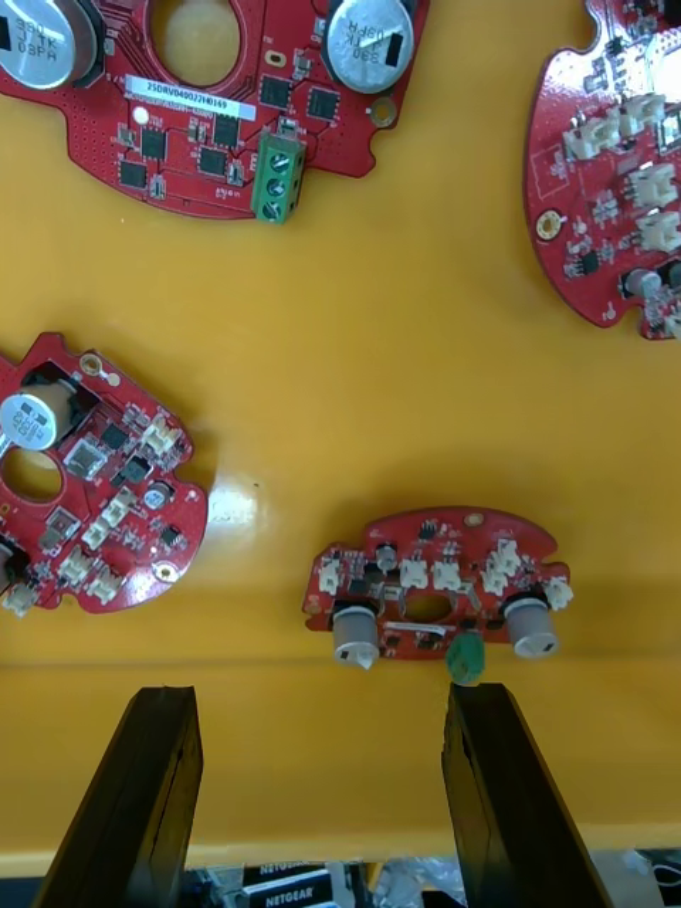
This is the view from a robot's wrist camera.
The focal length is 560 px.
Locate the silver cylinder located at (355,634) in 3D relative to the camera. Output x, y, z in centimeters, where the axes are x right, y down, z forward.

(1.0, 6.6, 19.0)

